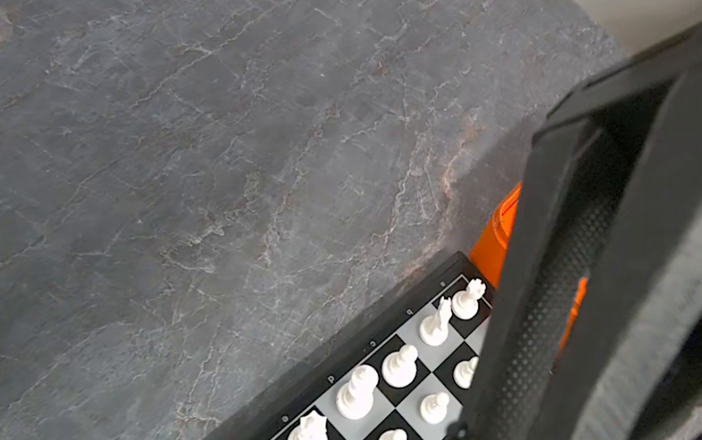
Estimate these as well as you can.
Looking through the camera, point (569, 424) is about 65 mm away.
Looking through the camera, point (287, 377) is about 333 mm away.
Looking through the camera, point (520, 310) is about 90 mm away.
Looking through the camera, point (651, 215) is about 68 mm away.
Looking through the camera, point (377, 284) is about 373 mm away.
Looking through the camera, point (493, 111) is about 477 mm away.
In this image, the depth of point (678, 230) is roughly 62 mm.
From point (377, 284) to point (493, 111) it is 197 mm.
